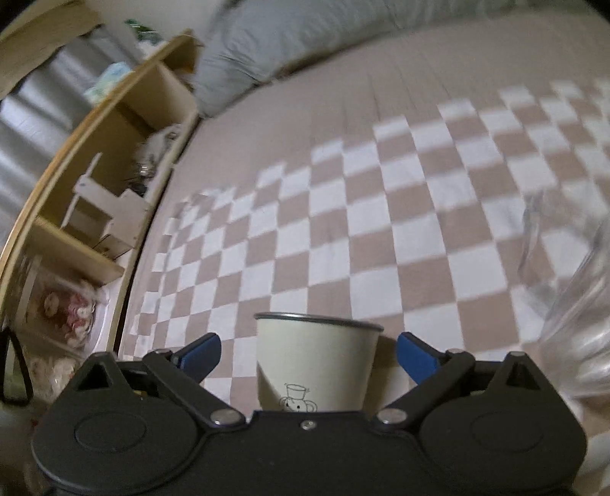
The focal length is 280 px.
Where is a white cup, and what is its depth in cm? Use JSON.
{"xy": [317, 363], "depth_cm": 13.5}
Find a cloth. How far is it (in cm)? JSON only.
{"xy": [381, 214], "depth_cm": 23.9}
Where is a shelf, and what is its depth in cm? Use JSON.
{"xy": [107, 179], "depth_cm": 71.1}
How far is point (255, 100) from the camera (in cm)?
71.2
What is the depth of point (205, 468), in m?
0.039
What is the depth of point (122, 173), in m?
0.768
